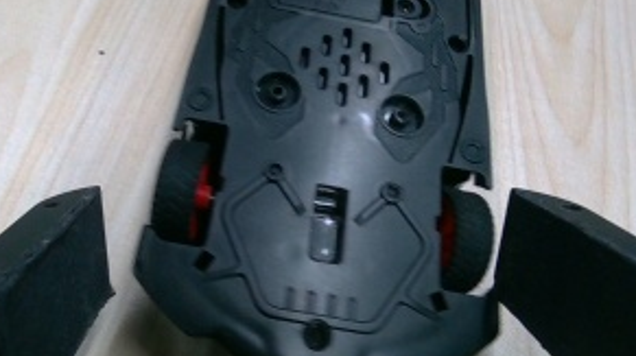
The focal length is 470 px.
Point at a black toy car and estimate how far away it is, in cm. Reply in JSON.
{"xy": [315, 250], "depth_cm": 8.0}
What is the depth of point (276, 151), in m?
0.087
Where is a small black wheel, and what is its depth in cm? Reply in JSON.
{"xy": [466, 228], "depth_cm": 8.5}
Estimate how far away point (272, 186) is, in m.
0.084
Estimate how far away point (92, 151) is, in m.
0.129
